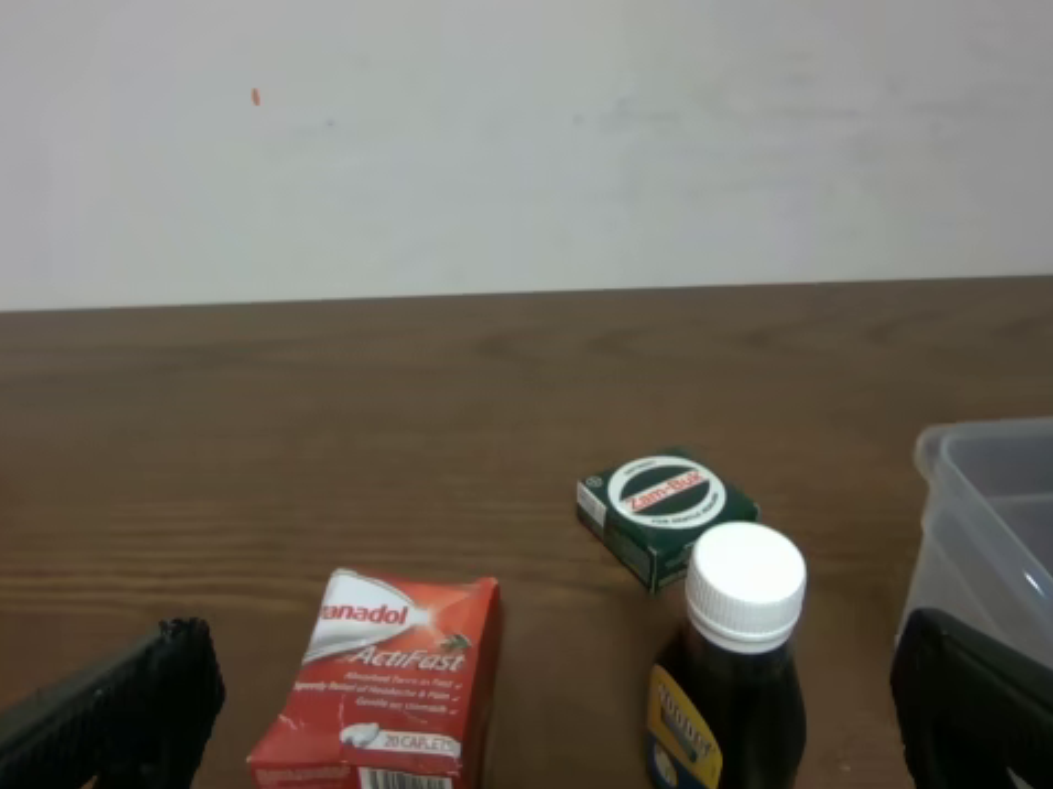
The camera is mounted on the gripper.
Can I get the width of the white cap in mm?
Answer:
28mm wide.
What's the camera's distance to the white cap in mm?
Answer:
182mm, roughly.
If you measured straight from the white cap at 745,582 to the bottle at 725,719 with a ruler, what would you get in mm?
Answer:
Approximately 45mm.
